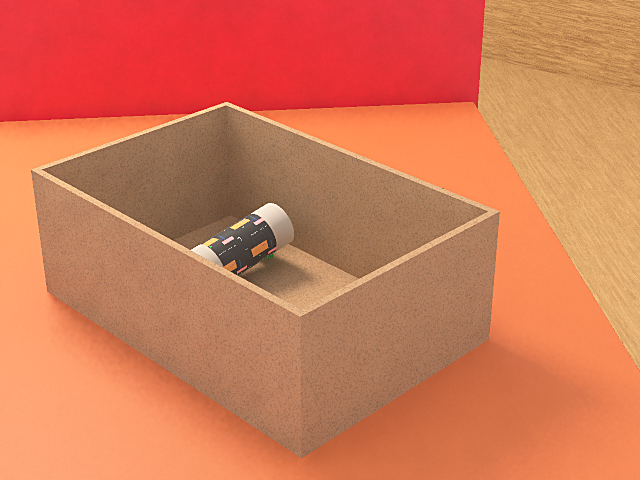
Question: distance camera the point at x=140, y=331
Report lengths in m.
Answer: ~1.70 m

Question: Out of the point at x=93, y=230 and the point at x=316, y=22, which is closer in?
Answer: The point at x=93, y=230

Question: When you look at this photo, can you tell me which of the two, the point at x=188, y=330 or the point at x=194, y=185, is positioned farther away from the camera that took it?
Answer: The point at x=194, y=185

Question: Checking: how far is the point at x=153, y=265 from my camera right now (m)?
Answer: ~1.61 m

Question: From this vantage point, how far off is the point at x=177, y=183 (m)?
Answer: ~1.99 m

